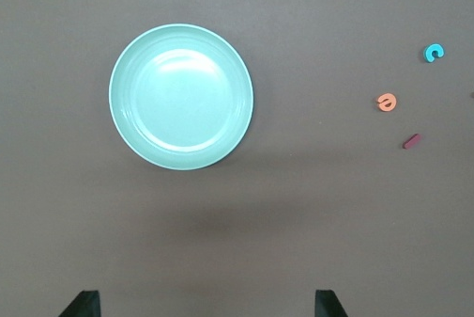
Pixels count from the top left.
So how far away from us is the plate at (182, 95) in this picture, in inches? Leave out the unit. 20.3
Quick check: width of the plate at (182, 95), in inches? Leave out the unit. 7.7
